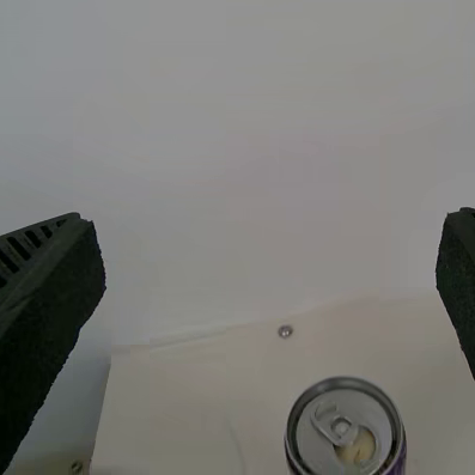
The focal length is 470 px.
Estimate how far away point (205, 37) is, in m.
0.317
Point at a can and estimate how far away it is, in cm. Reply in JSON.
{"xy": [343, 433], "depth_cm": 21.6}
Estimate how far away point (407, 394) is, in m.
0.385
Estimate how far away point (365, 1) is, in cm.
32.5
